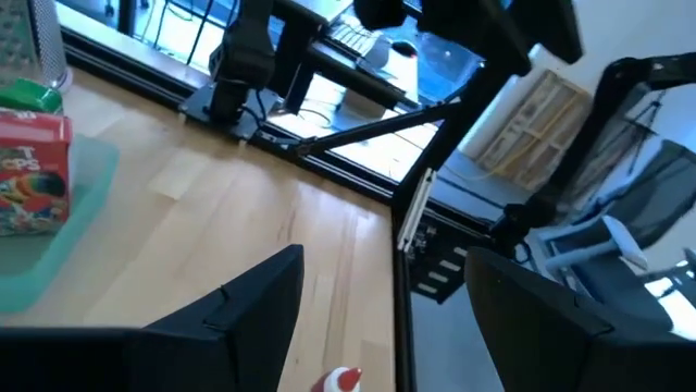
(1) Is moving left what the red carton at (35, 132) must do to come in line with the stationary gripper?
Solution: No
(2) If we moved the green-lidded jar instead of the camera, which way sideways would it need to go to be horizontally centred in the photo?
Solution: Right
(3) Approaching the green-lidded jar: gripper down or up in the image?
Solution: Up
